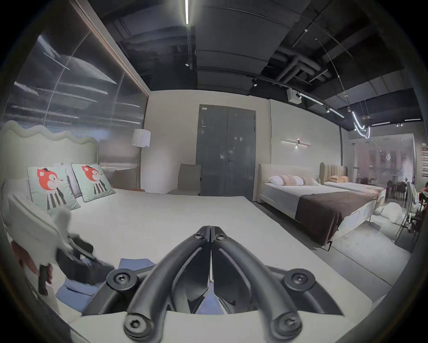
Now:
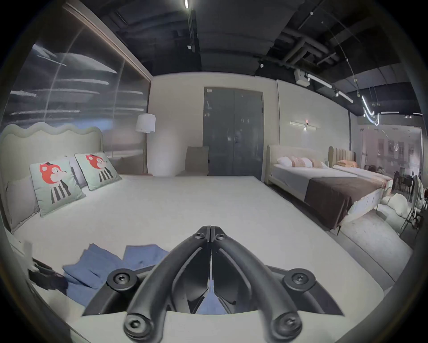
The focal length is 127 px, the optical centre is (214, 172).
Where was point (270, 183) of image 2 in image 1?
[261, 202]
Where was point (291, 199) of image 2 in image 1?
[282, 217]
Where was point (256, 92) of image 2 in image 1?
[249, 111]
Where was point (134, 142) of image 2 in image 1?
[129, 156]
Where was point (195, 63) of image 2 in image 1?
[192, 80]
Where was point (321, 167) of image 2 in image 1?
[312, 184]
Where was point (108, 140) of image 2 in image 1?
[103, 152]
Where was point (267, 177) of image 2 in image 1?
[258, 196]
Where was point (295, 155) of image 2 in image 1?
[287, 174]
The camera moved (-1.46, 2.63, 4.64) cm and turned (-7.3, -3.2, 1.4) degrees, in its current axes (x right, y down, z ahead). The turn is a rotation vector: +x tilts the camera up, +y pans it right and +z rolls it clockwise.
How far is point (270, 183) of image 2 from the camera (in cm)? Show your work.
Match in image 1: (261, 202)
Lens distortion: small
Without the rotation = (261, 202) rotated by (7.3, 3.2, -1.4) degrees = (269, 185)
Parallax in y = 185 - 183 = 2 px, too small to triangulate
Depth ~ 282.9 cm
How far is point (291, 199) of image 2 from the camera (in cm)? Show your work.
Match in image 1: (282, 217)
Lens distortion: too large to triangulate
Depth ~ 184.0 cm
